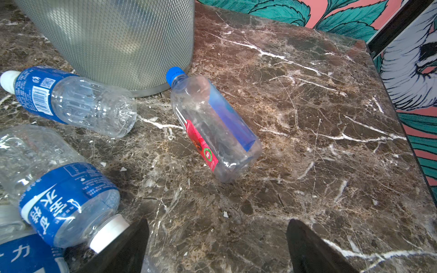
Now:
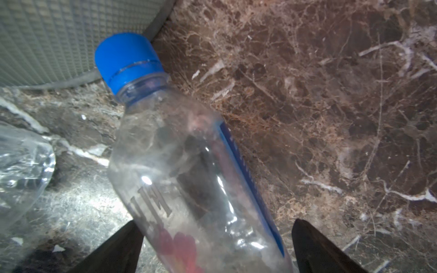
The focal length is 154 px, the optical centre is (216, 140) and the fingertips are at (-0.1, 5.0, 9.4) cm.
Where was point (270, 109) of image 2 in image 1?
[234, 100]
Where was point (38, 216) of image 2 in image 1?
[118, 150]
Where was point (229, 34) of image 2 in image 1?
[211, 78]
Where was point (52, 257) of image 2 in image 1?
[118, 174]
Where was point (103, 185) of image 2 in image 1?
[154, 134]
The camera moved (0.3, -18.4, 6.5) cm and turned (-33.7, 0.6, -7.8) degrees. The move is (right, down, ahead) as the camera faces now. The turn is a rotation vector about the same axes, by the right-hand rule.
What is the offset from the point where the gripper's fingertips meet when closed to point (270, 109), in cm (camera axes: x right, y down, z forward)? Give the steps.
Same point in image 1: (234, 100)
Lens distortion: small
Without the rotation = (234, 100) rotated by (33.7, -0.6, 7.8) degrees = (256, -27)
Disparity in y = -27 - 109 = -136 px
Pixels from centre = -27 - 140 = -167 px
Depth = (focal length · move down - pixels from centre · move ahead) / disparity = (154 · (-18.4) - (-167) · 6.5) / (-136) = (-2833.6 - (-1085.5)) / (-136) = -1748.1 / (-136) = 12.9 cm
Right of the camera ≈ 4.5 cm
Down from the camera ≈ -2.4 cm
Offset = (right, down, depth) - fingertips = (4.5, -2.4, 12.9) - (-0.1, 5.0, 9.4) = (4.6, -7.4, 3.5) cm
Is that point where the fingertips would close? no
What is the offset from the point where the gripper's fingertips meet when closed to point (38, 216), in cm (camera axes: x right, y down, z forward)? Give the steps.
Same point in image 1: (118, 150)
Lens distortion: small
Without the rotation = (118, 150) rotated by (33.7, -0.6, 7.8) degrees = (104, 33)
Disparity in y = 33 - 216 = -183 px
Pixels from centre = 33 - 140 = -107 px
Depth = (focal length · move down - pixels from centre · move ahead) / disparity = (154 · (-18.4) - (-107) · 6.5) / (-183) = (-2833.6 - (-695.5)) / (-183) = -2138.1 / (-183) = 11.7 cm
Right of the camera ≈ -13.6 cm
Down from the camera ≈ 5.4 cm
Offset = (right, down, depth) - fingertips = (-13.6, 5.4, 11.7) - (-0.1, 5.0, 9.4) = (-13.5, 0.4, 2.3) cm
Is that point where the fingertips would close? no
